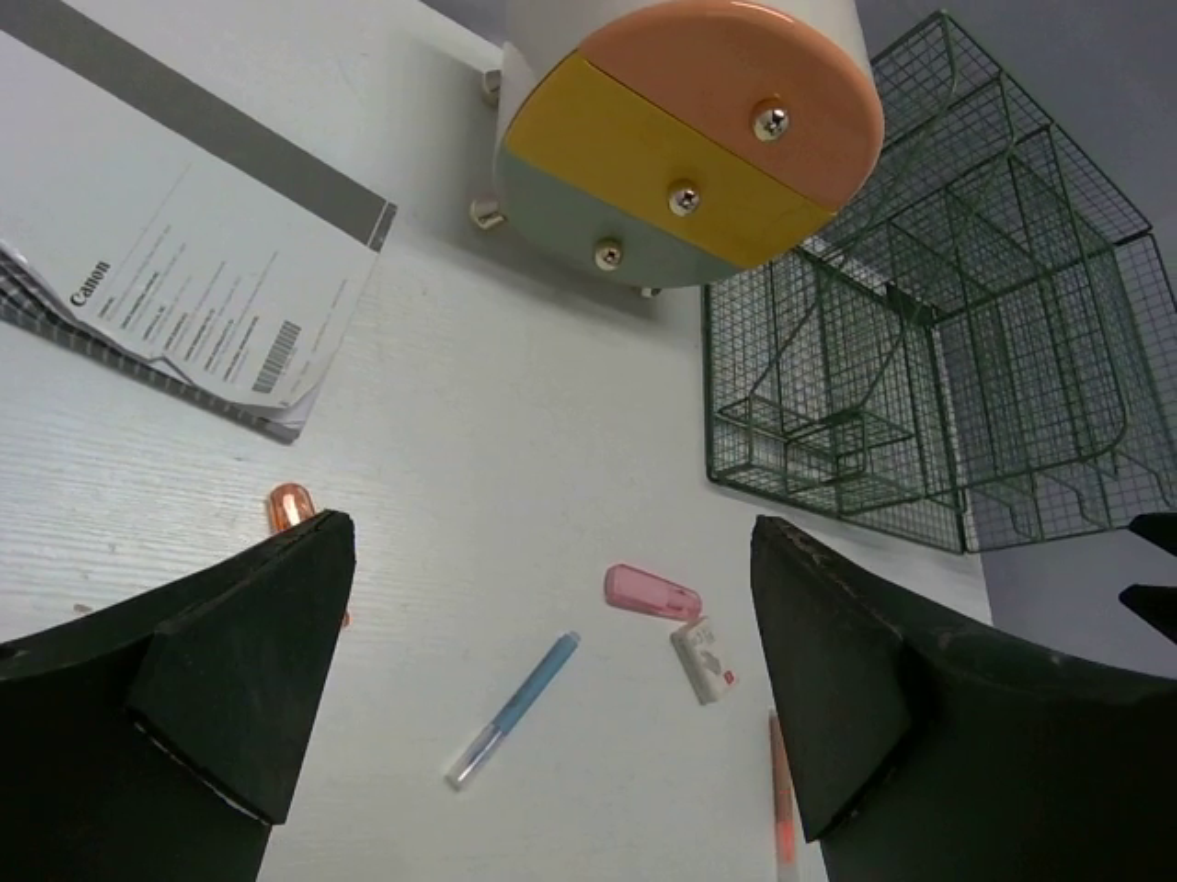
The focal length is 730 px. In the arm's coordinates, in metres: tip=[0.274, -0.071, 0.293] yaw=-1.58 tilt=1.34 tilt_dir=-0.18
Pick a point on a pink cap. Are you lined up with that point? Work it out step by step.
Pink cap: at (635, 588)
Going straight down, the gripper lands at: (227, 658)
Error right in the image ≈ 0.254 m
Error up in the image ≈ 0.066 m
Image right, in the arm's axes = (cos(yaw), sin(yaw)) = (cos(-1.58), sin(-1.58)) = (-0.009, -1.000)
Image up, in the arm's axes = (-sin(yaw), cos(yaw)) = (1.000, -0.009)
Move = error right · image right + error up · image up = 0.254 · (-0.009, -1.000) + 0.066 · (1.000, -0.009) = (0.064, -0.255) m
Target = tip + move = (0.274, -0.071) + (0.064, -0.255) = (0.338, -0.326) m
Distance to move = √(0.064² + (-0.255)²) = 0.263 m
Lined up (within 0.02 m)? 0.263 ≥ 0.02, so no
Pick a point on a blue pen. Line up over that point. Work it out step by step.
Blue pen: at (561, 651)
Going straight down, the gripper lands at: (227, 658)
Error right in the image ≈ 0.197 m
Error up in the image ≈ 0.020 m
Image right, in the arm's axes = (cos(yaw), sin(yaw)) = (cos(-1.58), sin(-1.58)) = (-0.009, -1.000)
Image up, in the arm's axes = (-sin(yaw), cos(yaw)) = (1.000, -0.009)
Move = error right · image right + error up · image up = 0.197 · (-0.009, -1.000) + 0.020 · (1.000, -0.009) = (0.018, -0.197) m
Target = tip + move = (0.274, -0.071) + (0.018, -0.197) = (0.292, -0.268) m
Distance to move = √(0.018² + (-0.197)²) = 0.198 m
Lined up before the move (within 0.02 m)? 0.198 ≥ 0.02, so no
